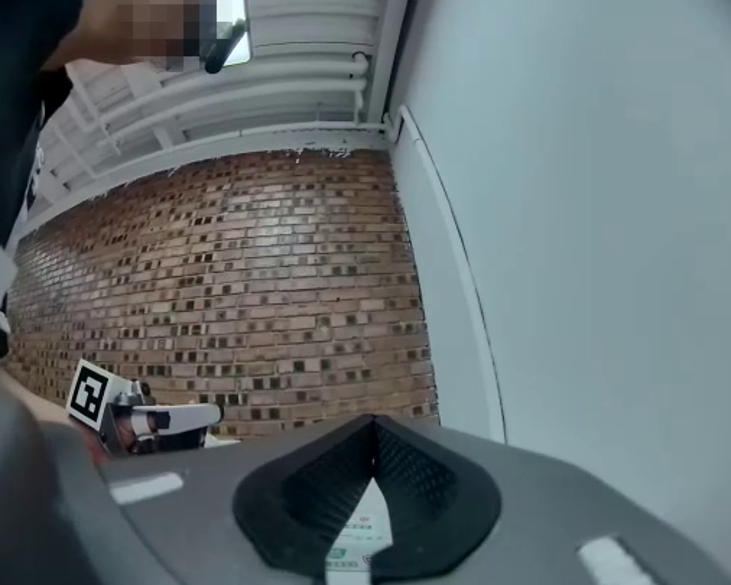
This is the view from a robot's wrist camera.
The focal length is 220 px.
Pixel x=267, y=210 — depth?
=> 1106 mm
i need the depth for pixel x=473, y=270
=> 608 mm
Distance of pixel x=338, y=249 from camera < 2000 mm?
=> yes
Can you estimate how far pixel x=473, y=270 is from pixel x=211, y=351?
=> 1064 mm
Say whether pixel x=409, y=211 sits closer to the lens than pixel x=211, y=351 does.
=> no
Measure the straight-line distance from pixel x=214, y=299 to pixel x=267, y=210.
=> 543 mm
